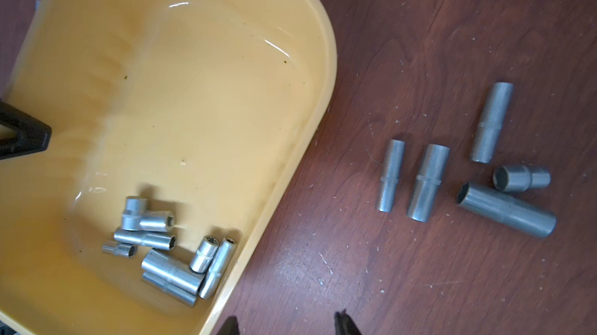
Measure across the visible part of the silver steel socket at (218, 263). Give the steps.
True size ~ 5.2 cm
Opposite edges: (203, 298), (230, 238)
Apparent size = sqrt((230 - 203)**2 + (298 - 238)**2) = 66 px
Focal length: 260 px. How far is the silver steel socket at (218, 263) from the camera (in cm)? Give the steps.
Depth = focal length * true size / apparent size = 260 * 5.2 / 66 = 20.5 cm
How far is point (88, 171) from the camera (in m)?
0.23
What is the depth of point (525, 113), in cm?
15.7
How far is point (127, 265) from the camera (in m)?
0.23
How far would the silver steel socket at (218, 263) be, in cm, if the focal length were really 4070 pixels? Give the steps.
Depth = focal length * true size / apparent size = 4070 * 5.2 / 66 = 320.7 cm
